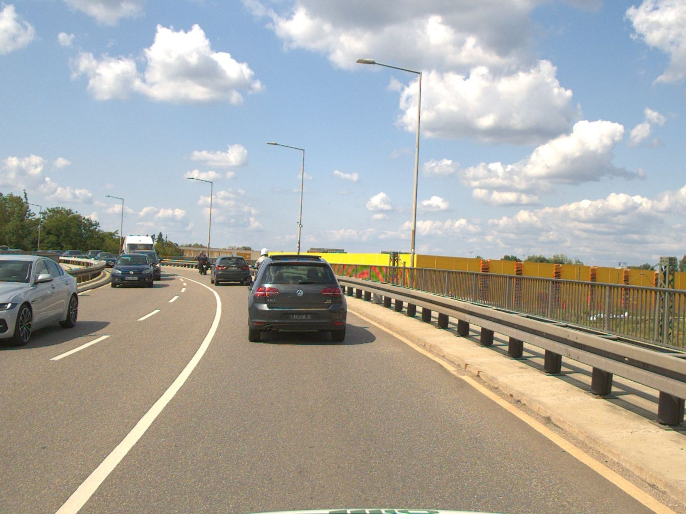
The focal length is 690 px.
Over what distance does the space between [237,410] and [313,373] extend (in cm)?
221

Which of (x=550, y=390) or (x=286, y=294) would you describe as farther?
(x=286, y=294)

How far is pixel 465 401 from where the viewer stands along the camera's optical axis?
7.33m

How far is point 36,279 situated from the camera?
12.2 meters

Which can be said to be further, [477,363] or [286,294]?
[286,294]

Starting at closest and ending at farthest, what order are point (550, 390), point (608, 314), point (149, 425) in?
point (149, 425) → point (550, 390) → point (608, 314)

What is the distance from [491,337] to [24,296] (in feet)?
25.2

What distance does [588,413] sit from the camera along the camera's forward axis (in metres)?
6.41

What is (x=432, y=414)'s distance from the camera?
674cm

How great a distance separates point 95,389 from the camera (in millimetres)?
7744

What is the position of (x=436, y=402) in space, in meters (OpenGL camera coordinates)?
(0.98, -1.45, -7.24)

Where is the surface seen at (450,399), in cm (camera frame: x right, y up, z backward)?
(115, -145, -737)

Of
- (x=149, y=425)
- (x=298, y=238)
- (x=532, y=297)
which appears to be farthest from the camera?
(x=298, y=238)

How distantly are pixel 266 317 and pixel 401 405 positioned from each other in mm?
4682

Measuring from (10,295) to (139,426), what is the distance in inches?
254

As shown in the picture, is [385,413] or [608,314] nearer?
[385,413]

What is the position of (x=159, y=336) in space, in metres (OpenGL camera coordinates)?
(-3.35, -1.38, -12.67)

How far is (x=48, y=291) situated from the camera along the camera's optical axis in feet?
40.9

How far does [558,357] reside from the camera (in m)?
8.57

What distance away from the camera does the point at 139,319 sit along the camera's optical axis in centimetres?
1591

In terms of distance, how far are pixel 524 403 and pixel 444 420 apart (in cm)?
114

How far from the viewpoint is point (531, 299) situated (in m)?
16.4

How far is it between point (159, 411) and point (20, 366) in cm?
363
